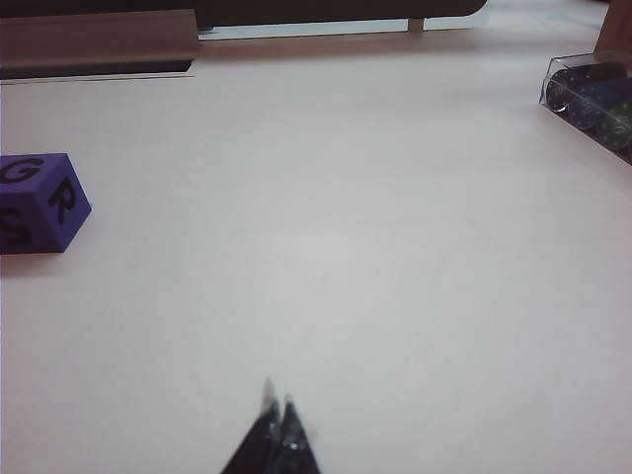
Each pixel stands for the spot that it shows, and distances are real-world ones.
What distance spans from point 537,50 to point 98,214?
22.70 inches

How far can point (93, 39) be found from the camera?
644 mm

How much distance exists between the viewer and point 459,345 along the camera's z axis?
0.240 m

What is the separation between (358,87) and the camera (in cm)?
53.0

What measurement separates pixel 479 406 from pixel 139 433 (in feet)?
0.521

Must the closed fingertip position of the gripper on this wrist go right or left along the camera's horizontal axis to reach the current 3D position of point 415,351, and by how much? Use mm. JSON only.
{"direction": "right", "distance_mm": 58}

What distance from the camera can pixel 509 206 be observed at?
0.335 metres

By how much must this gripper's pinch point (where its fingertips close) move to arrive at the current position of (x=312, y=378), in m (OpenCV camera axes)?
(0.004, 0.035, 0.131)

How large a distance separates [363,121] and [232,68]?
0.777 ft

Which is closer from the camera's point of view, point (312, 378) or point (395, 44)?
point (312, 378)

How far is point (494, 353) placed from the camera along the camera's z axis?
23.5cm

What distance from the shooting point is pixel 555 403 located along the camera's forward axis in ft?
0.696

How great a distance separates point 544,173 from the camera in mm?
369

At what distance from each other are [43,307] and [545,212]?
0.340 meters

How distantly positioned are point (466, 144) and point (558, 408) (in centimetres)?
26.1

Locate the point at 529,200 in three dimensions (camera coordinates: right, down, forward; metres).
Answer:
(0.157, -0.026, 0.339)

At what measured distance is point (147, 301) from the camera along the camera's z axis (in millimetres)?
273

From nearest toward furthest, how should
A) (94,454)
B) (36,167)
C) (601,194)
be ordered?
(94,454) → (36,167) → (601,194)

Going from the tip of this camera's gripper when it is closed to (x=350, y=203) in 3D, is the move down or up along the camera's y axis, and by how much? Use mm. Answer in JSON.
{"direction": "up", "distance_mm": 61}

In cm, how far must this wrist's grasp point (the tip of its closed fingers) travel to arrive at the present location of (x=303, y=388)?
13.3

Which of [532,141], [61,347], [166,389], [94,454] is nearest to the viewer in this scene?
[94,454]

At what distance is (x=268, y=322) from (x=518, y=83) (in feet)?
1.419

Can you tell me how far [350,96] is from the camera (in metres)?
0.510

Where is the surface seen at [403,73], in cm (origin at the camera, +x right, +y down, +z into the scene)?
(10.2, -20.1, 56.0)

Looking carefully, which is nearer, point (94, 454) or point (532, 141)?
point (94, 454)

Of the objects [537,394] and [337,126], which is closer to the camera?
[537,394]

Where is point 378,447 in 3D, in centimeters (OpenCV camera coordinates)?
(2.5, 9.4, 19.9)
